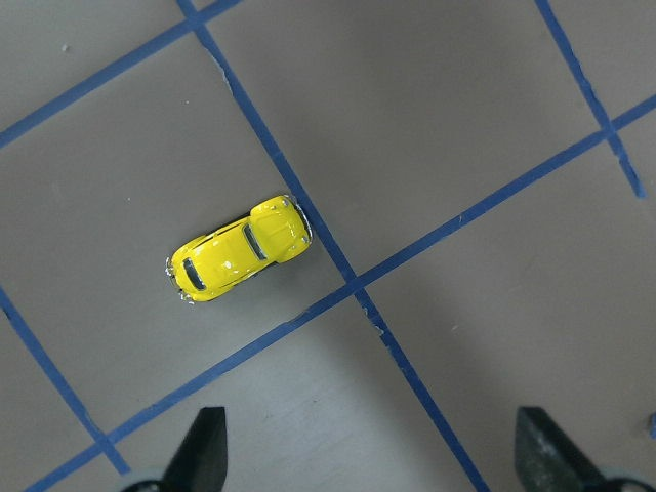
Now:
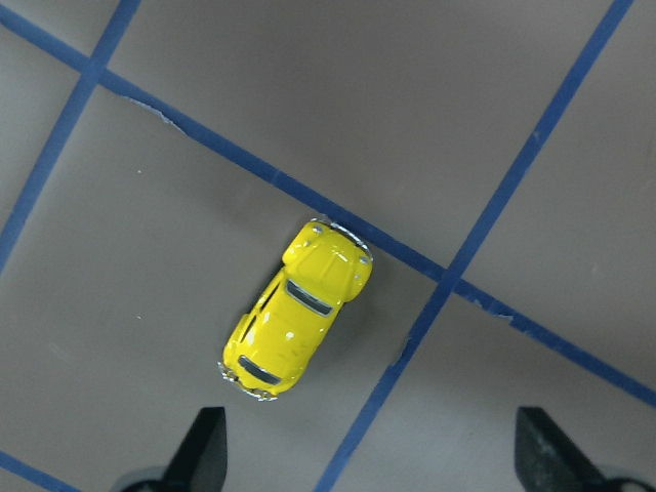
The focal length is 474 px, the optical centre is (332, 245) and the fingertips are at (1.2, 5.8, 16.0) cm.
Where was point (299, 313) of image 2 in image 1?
[243, 249]
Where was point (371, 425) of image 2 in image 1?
[248, 360]
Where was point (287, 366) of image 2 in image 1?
[215, 280]
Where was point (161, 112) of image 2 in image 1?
[224, 71]
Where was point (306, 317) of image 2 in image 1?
[247, 254]
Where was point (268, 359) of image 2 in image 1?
[205, 268]
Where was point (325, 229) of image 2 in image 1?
[290, 205]
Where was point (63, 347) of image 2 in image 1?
[58, 194]
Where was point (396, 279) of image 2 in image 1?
[319, 264]
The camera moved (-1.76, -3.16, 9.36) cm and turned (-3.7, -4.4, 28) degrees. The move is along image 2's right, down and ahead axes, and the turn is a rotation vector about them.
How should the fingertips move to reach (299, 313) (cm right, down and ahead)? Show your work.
Same point in image 1: (243, 249)
Lens distortion: small
Corrected for the turn = (243, 249) rotated by (3.7, 4.4, -28) degrees = (284, 252)
Shift in y = 252 − 313 = -61 px
Pixels from centre = 252 − 245 = 7 px
Depth = (focal length × move down − pixels from centre × move ahead) / shift = (474 × (-3.16) − 7 × 9.36) / (-61) = (-1497.84 − 65.52) / (-61) = -1563.36 / (-61) = 25.6 cm
Right of the camera = (x − centre x) × depth / focal length = (299 − 332) × 25.6 / 474 = -1.8 cm
Down from the camera = (y − centre y) × depth / focal length = (313 − 245) × 25.6 / 474 = 3.7 cm
From the fingertips = (right, down, depth) − fingertips = (-1.8, 3.7, 25.6) − (1.2, 5.8, 16.0) = (-3.0, -2.1, 9.6) cm
Between the fingers? no
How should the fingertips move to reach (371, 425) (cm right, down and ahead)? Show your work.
Same point in image 1: (248, 360)
Lens distortion: small
Corrected for the turn = (248, 360) rotated by (3.7, 4.4, -28) degrees = (340, 345)
Shift in y = 345 − 425 = -80 px
Pixels from centre = 345 − 245 = 100 px
Depth = (focal length × move down − pixels from centre × move ahead) / shift = (474 × (-3.16) − 100 × 9.36) / (-80) = (-1497.84 − 936) / (-80) = -2433.84 / (-80) = 30.4 cm
Right of the camera = (x − centre x) × depth / focal length = (371 − 332) × 30.4 / 474 = 2.5 cm
Down from the camera = (y − centre y) × depth / focal length = (425 − 245) × 30.4 / 474 = 11.5 cm
From the fingertips = (right, down, depth) − fingertips = (2.5, 11.5, 30.4) − (1.2, 5.8, 16.0) = (1.3, 5.7, 14.4) cm
Between the fingers? no
